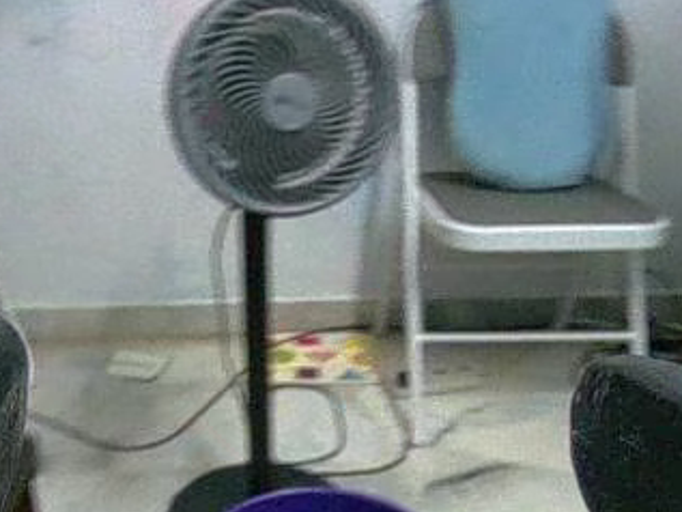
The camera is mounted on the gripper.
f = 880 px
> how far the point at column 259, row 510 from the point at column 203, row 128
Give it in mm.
405 millimeters
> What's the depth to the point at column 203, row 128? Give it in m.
0.929 meters
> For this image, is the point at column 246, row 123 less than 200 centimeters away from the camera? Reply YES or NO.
YES
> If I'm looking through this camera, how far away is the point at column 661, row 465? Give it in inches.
3.4 inches
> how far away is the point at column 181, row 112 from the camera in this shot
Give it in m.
0.916 meters
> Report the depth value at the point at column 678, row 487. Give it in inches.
3.3 inches
